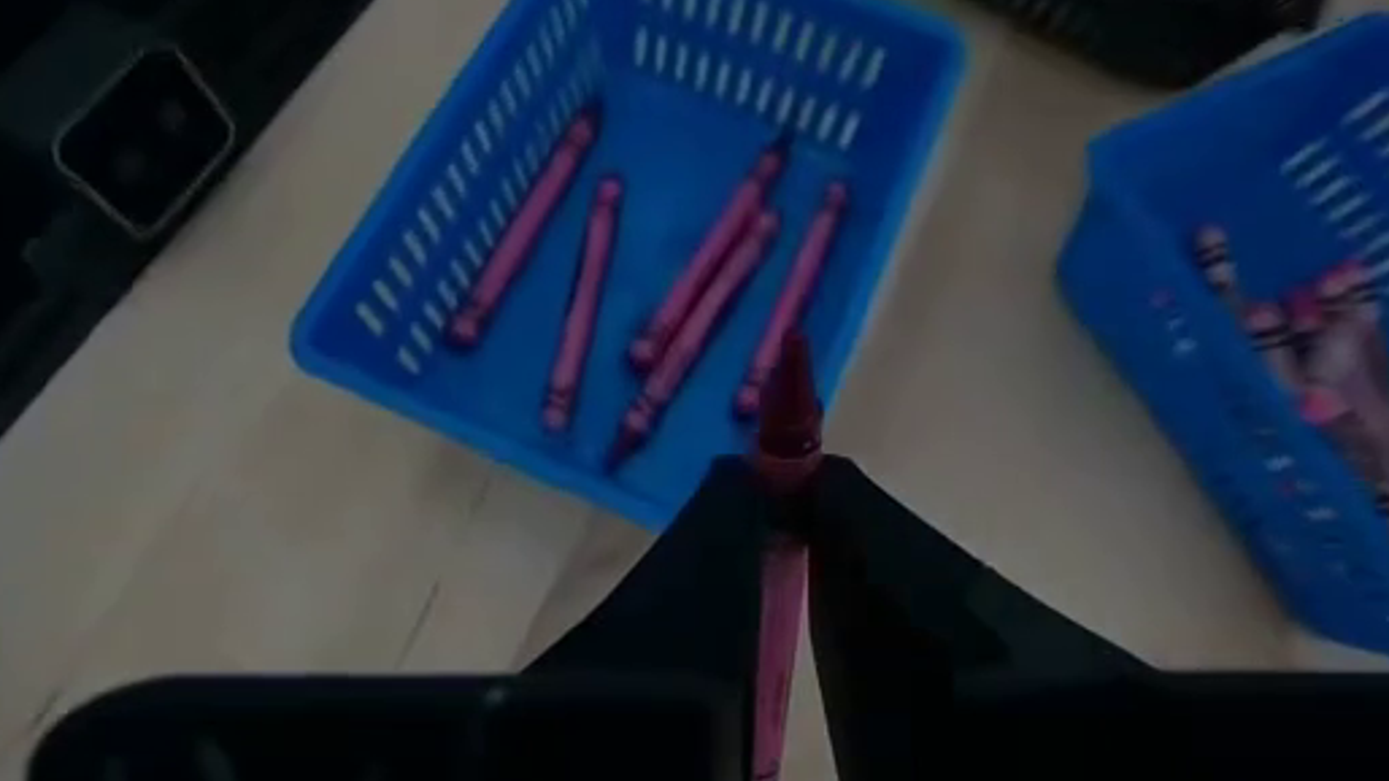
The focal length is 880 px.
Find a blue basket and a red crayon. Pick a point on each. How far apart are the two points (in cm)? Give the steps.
Blue basket: at (728, 47), depth ≈ 26.3 cm
Red crayon: at (606, 201), depth ≈ 26.0 cm
Offset across the image ≈ 5.9 cm
Depth offset = 26.3 - 26.0 = 0.3 cm
Straight-line distance = √(offset across the image² + depth offset²) = √(5.9² + 0.3²) = 5.9 cm
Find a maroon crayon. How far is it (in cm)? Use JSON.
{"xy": [768, 163], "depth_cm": 26.9}
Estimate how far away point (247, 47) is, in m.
0.27
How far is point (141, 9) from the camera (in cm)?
23.3
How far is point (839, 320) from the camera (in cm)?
20.6
